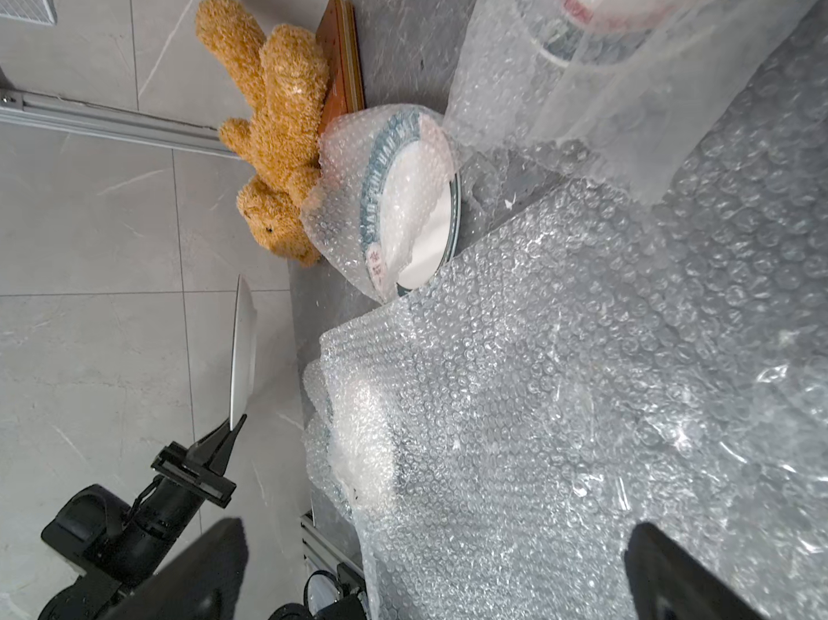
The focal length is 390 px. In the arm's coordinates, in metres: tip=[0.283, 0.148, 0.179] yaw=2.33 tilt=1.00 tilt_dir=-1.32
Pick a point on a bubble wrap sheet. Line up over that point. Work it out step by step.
Bubble wrap sheet: at (729, 363)
Spot straight below the gripper: (717, 420)
Error right in the image ≈ 0.005 m
Error up in the image ≈ 0.027 m
Image right, in the arm's axes = (cos(yaw), sin(yaw)) = (cos(2.33), sin(2.33)) = (-0.688, 0.725)
Image up, in the arm's axes = (-sin(yaw), cos(yaw)) = (-0.725, -0.688)
Move = error right · image right + error up · image up = 0.005 · (-0.688, 0.725) + 0.027 · (-0.725, -0.688) = (-0.023, -0.015) m
Target = tip + move = (0.283, 0.148) + (-0.023, -0.015) = (0.260, 0.133) m
Distance to move = √((-0.023)² + (-0.015)²) = 0.027 m
Already lined up (within 0.02 m)? 0.027 ≥ 0.02, so no
